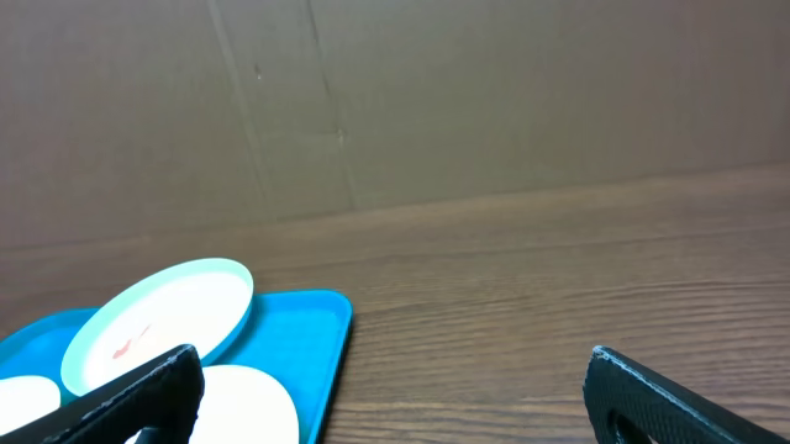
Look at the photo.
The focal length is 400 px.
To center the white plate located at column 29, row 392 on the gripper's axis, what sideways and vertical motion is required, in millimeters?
336 millimeters to the left / 226 millimeters down
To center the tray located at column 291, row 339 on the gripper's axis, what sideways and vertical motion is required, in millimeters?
99 millimeters to the left / 197 millimeters down
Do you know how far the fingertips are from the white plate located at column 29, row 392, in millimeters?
448 millimeters
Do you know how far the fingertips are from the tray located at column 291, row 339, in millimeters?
322 millimeters
